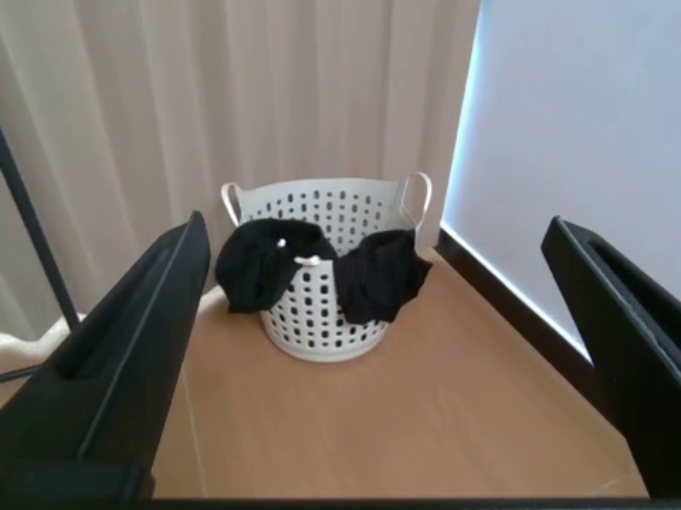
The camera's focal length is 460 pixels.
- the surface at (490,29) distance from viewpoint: 1.089 m
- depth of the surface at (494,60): 1.094 m
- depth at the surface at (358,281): 0.898 m
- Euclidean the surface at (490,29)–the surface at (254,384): 0.999 m
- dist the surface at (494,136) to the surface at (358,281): 0.551 m
